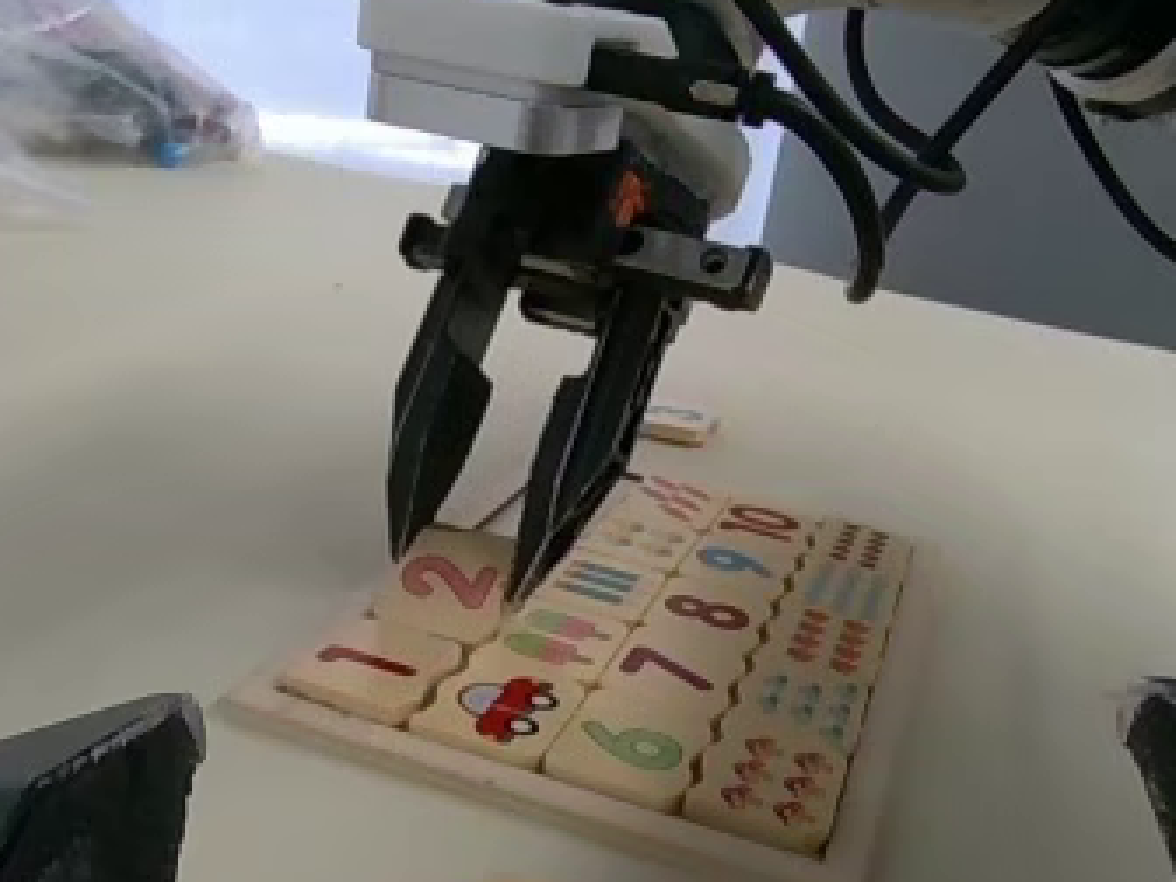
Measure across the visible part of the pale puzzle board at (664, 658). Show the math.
Physical size ≈ 12.8 cm
Edges: (388, 574), (903, 732)
Size in pixels = √((903 − 388)² + (732 − 574)²) = 539 px
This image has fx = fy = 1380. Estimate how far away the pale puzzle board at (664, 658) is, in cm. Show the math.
Distance from the camera = focal length × physical size ÷ size in pixels = 1380 × 12.8 ÷ 539 = 32.8 cm
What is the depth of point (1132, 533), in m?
0.478
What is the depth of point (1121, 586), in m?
0.429
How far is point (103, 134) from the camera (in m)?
0.807
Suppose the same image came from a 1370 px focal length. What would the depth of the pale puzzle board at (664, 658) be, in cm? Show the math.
Distance from the camera = focal length × physical size ÷ size in pixels = 1370 × 12.8 ÷ 539 = 32.5 cm
